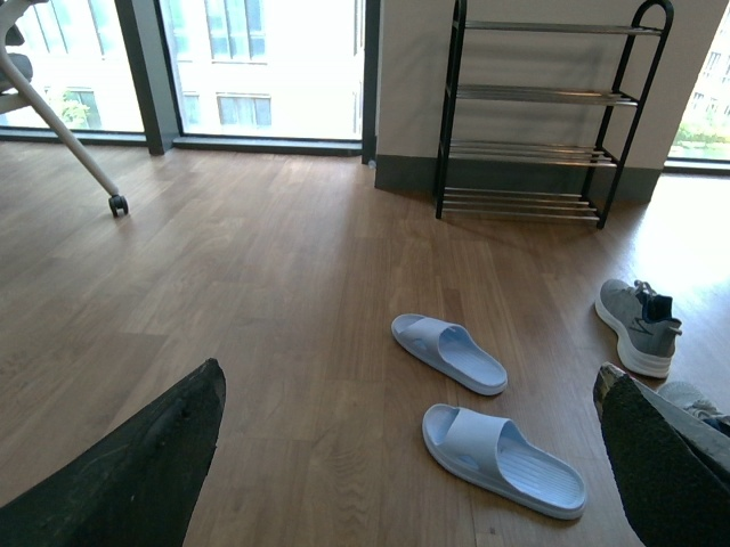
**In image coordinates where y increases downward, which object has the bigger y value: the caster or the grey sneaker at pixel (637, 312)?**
the grey sneaker

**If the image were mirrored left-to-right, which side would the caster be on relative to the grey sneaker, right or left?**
right

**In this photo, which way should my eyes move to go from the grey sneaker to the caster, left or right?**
left

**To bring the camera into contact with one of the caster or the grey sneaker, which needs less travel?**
the grey sneaker

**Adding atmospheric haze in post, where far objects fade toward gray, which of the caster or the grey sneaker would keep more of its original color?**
the grey sneaker

